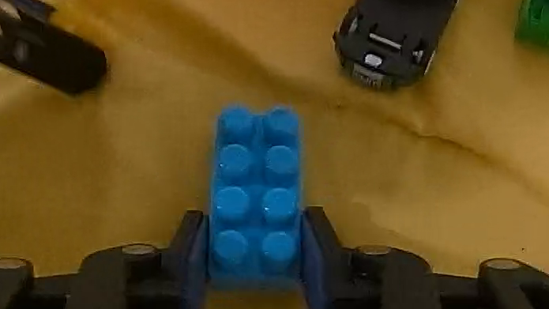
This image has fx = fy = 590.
Given the black toy car, is the light blue brick at pixel x=254, y=190 left or right of it in the image?
Answer: Left.
Is the light blue brick at pixel x=254, y=190 narrow enough for fingers limited to a 0.87 cm opening? (Y/N)
Answer: N.
Please state whether the light blue brick at pixel x=254, y=190 is down or up from the black toy car in the image frame.
Answer: Down.
